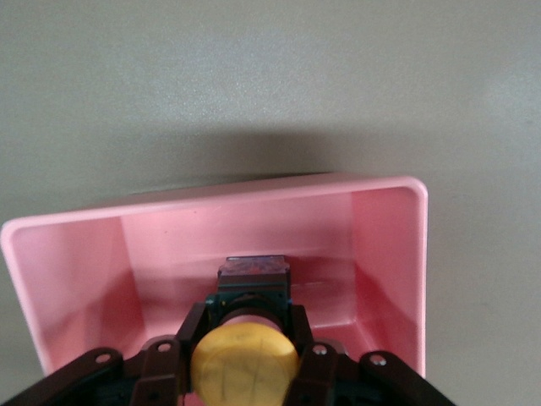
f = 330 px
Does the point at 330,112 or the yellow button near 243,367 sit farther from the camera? The point at 330,112
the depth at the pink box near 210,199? Approx. 127mm
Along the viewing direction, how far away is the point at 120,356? Approx. 113mm
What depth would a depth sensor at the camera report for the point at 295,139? Approx. 174mm
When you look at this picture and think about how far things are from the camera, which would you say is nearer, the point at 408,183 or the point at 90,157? The point at 408,183
